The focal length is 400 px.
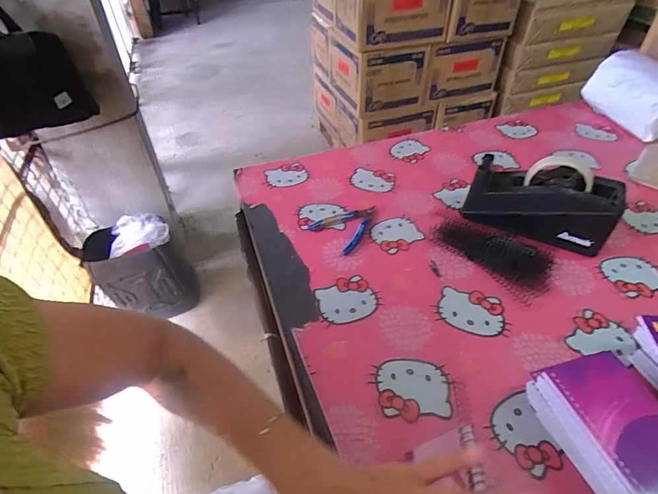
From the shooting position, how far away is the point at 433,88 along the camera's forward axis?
212.5cm

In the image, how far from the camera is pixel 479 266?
580mm

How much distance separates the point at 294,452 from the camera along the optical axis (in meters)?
0.339

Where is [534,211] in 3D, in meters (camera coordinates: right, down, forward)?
(0.302, -0.053, 0.585)

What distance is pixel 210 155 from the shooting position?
2.564 metres

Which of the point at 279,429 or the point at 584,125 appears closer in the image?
the point at 279,429

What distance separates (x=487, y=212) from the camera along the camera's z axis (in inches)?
24.56

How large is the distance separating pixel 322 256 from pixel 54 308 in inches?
13.96

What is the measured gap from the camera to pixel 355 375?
0.455 metres

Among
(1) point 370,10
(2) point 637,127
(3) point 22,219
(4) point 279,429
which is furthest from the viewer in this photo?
(1) point 370,10

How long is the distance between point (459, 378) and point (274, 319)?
235mm

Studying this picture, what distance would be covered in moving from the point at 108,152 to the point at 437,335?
1309mm

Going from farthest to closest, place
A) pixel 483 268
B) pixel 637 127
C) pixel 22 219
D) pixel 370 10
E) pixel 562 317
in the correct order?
pixel 370 10 → pixel 22 219 → pixel 637 127 → pixel 483 268 → pixel 562 317

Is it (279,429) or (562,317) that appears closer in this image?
(279,429)

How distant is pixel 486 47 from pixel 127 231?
1.946m

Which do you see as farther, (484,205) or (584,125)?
(584,125)

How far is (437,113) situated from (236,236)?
1.305 metres

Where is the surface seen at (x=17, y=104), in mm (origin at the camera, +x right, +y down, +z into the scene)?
(-834, -383, 1063)

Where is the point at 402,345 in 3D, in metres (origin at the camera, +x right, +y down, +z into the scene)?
(0.089, 0.121, 0.485)

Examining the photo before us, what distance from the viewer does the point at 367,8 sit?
171.9 cm

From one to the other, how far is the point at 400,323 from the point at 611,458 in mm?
242

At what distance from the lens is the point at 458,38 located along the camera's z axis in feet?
6.495

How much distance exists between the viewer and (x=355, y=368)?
0.461 m
